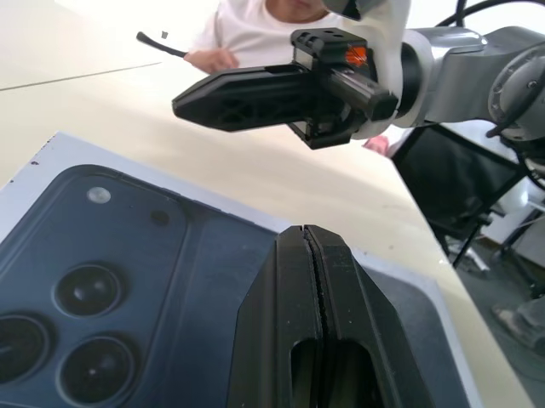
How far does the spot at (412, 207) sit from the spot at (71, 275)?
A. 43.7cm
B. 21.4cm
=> A
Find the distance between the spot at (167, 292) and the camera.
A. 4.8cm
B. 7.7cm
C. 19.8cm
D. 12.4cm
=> D
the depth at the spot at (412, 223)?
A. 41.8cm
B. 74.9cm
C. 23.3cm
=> A
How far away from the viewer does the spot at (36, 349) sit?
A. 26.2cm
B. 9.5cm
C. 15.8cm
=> B
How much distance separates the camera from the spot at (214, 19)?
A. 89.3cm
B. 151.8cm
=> A
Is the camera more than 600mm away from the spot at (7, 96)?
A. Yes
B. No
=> B
